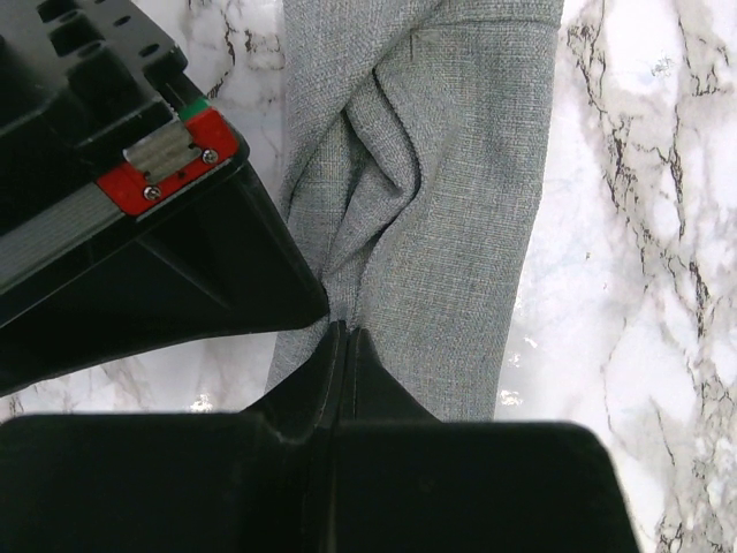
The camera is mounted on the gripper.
Question: closer one? the spot at pixel <500, 279> / the spot at pixel <35, 448>
A) the spot at pixel <500, 279>
B) the spot at pixel <35, 448>
Answer: B

Question: What's the as-the-crow-flies distance from the spot at pixel <63, 387> to the spot at pixel <500, 279>?
A) 815 millimeters
B) 174 millimeters
C) 377 millimeters
Answer: B

Question: What is the distance between the spot at pixel <31, 393> and the spot at pixel <673, 513>, measured point to point?
A) 270 millimeters
B) 169 millimeters
Answer: A

